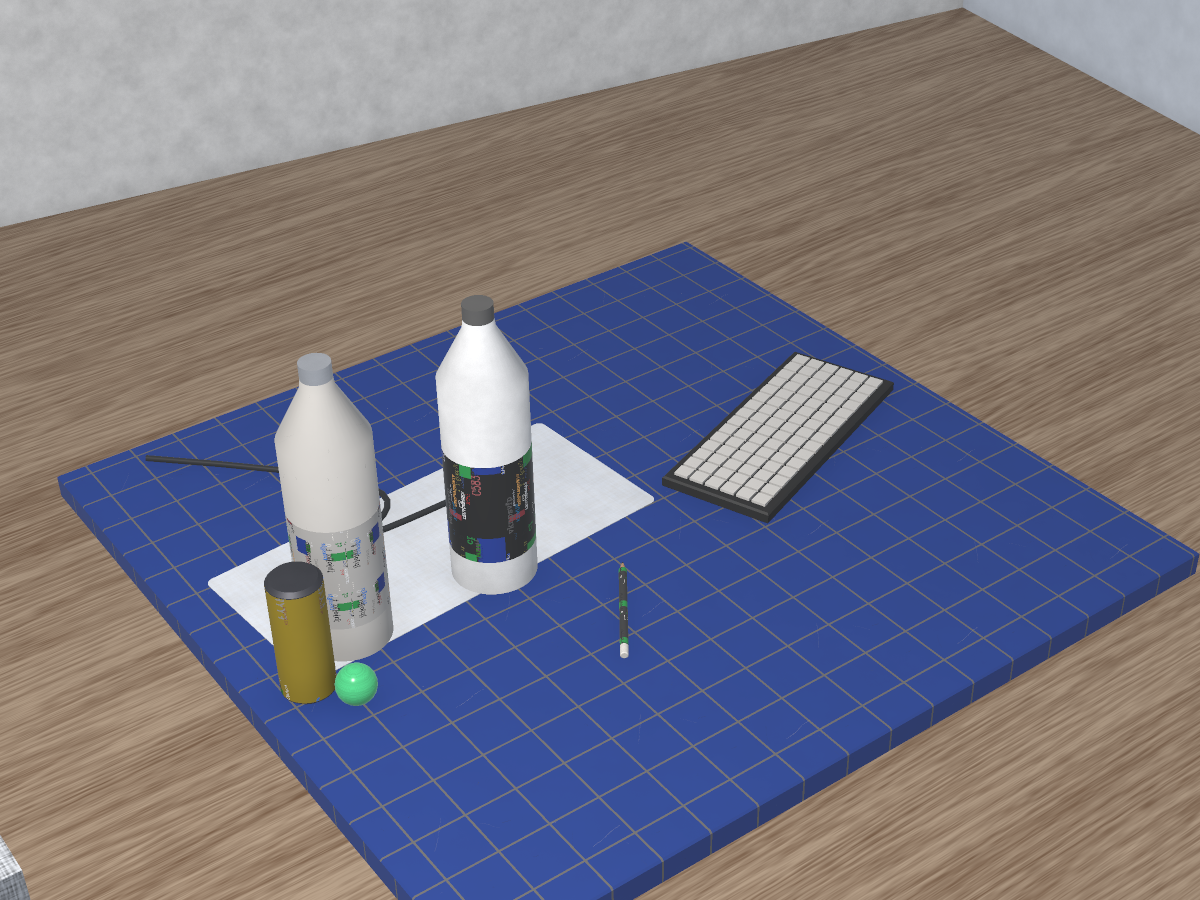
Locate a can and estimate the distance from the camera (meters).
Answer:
(301, 632), 1.654 meters

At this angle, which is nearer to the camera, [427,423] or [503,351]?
[503,351]

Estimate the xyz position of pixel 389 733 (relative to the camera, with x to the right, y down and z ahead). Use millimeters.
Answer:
(-192, 259, 1675)

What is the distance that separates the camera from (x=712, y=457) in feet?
6.55

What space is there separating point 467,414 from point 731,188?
245.1cm

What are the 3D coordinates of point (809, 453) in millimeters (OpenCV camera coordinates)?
(228, 4, 1998)

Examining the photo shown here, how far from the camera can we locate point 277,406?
2.13m

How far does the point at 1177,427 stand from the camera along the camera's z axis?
3.27 metres

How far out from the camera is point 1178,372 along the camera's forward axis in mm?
3415

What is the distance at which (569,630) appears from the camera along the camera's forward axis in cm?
178.9

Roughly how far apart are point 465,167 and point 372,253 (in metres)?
0.43

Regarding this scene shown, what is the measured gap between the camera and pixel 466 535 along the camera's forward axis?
1.80m

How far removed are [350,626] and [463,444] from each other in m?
0.20

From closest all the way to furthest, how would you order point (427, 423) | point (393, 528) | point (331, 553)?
point (331, 553), point (393, 528), point (427, 423)

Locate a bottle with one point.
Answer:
(336, 507)

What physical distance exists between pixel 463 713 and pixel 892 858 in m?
0.96

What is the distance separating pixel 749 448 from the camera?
200.8 cm

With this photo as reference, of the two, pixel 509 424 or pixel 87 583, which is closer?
pixel 509 424

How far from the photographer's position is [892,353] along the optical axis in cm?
348.9
